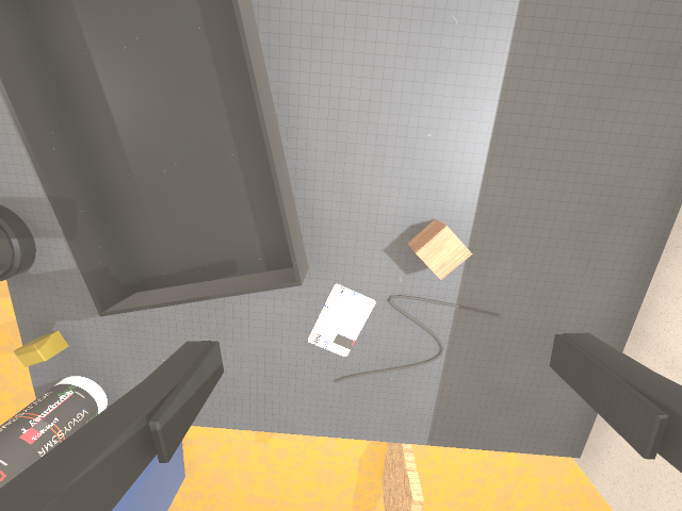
### Camera distance of the bin @ [155, 146]? Tell me briefly.
Roughly 30.9 cm from the viewpoint.

### Camera distance of point [155, 14]? Tell me briefly.
Roughly 27.6 cm from the viewpoint.

### Camera distance of the block @ [41, 348]? Tell me briefly.
Roughly 35.1 cm from the viewpoint.

### Camera distance of the card @ [341, 320]? Tell me briefly.
Roughly 36.3 cm from the viewpoint.

### Camera distance of point [367, 203]? Tell me briefly.
Roughly 32.4 cm from the viewpoint.

### Camera distance of the cube @ [439, 248]? Tell me briefly.
Roughly 29.5 cm from the viewpoint.

### Of point [99, 353] and point [371, 49], which has the smaller depth? Tell me briefly.
Point [371, 49] is nearer.

